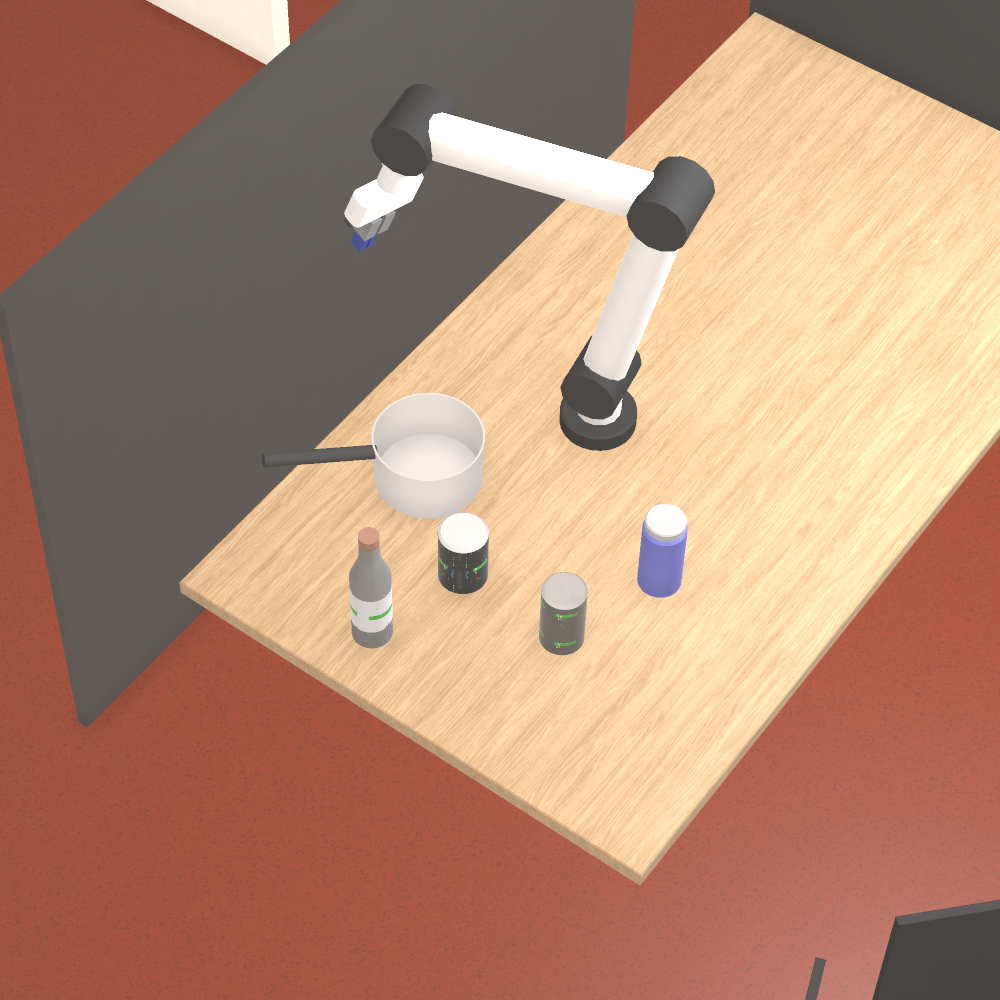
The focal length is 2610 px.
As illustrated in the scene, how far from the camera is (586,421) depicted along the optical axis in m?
4.003

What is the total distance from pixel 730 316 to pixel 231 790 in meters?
1.141

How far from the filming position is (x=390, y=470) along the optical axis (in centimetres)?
386.6

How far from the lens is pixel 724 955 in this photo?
164.86 inches

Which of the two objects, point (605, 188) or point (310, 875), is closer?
point (605, 188)

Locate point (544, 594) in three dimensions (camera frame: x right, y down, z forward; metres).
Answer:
(0.063, 0.134, 3.697)

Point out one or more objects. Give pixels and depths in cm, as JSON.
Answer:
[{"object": "jar", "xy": [662, 550], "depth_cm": 374.8}, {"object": "can", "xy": [463, 553], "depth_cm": 375.9}]

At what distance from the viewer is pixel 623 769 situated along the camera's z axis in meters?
3.664

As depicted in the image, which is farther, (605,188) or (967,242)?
(967,242)

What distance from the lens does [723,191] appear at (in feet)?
14.308

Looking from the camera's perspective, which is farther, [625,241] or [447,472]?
[625,241]

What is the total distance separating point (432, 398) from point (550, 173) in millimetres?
473

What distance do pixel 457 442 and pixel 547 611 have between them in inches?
16.40

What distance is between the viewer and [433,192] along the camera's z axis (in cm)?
453.0

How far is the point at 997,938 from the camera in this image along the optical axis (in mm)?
3549

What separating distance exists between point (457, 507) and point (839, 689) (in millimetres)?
924

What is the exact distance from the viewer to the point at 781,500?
12.998 feet

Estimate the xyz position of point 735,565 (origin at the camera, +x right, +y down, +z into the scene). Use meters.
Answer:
(0.350, 0.097, 3.885)
